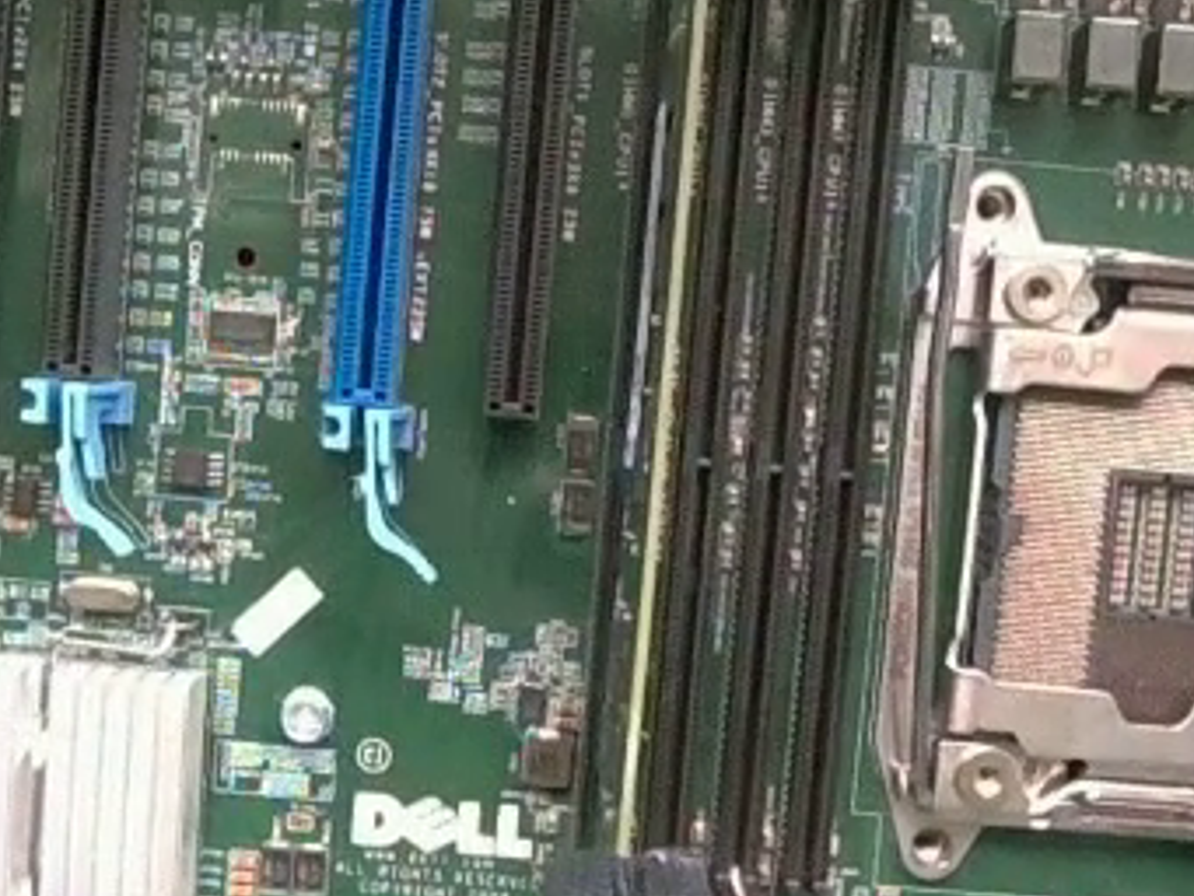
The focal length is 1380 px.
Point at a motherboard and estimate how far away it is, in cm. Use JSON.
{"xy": [684, 439], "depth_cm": 19.8}
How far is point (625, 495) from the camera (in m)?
0.199
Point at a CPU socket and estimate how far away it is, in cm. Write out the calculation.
Pixel: (1157, 659)
Endpoints: (1133, 833), (1177, 260)
Apparent size = √((1177 - 1133)² + (833 - 260)²) = 575 px
Real size ≈ 8.3 cm
Distance = focal length · real size / apparent size = 1380 · 8.3 / 575 = 19.9 cm
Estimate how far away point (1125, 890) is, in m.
0.204
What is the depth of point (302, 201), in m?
0.199
